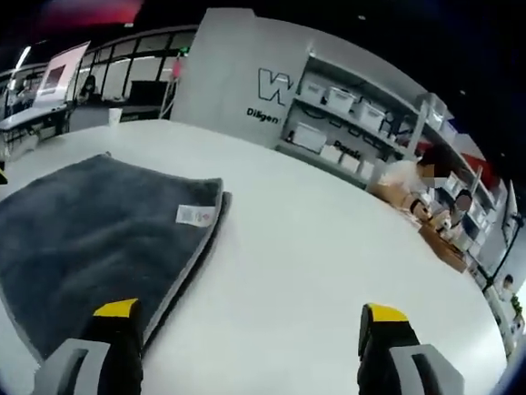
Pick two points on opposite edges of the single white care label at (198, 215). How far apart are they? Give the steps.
True size ~ 5.3 cm
Endpoints: (177, 214), (215, 217)
Size in pixels = sqrt((215 - 177)**2 + (217 - 214)**2) = 38 px
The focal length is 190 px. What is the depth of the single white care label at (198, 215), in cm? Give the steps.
Distance = focal length * true size / size in pixels = 190 * 5.3 / 38 = 26.5 cm
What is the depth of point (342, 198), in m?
0.626
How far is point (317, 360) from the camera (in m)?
0.140
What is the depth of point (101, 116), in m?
1.514
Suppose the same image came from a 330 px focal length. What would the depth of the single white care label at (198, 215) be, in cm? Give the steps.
Distance = focal length * true size / size in pixels = 330 * 5.3 / 38 = 46.0 cm
